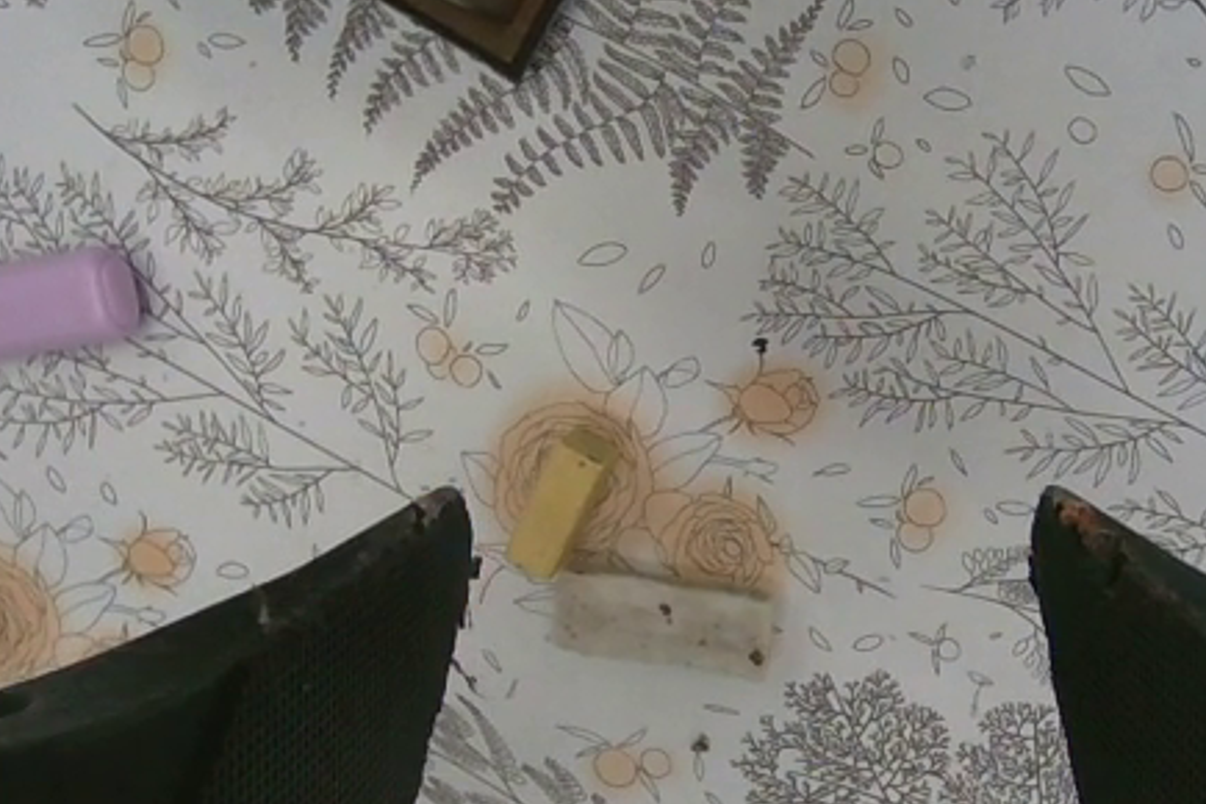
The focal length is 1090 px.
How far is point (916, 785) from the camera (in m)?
0.278
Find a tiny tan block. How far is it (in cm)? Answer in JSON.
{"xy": [575, 469], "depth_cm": 25.4}
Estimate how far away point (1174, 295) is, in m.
0.256
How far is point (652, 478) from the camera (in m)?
0.274
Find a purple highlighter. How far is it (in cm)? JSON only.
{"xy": [1, 311], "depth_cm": 26.7}
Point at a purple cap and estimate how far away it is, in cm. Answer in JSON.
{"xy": [56, 303], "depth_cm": 26.5}
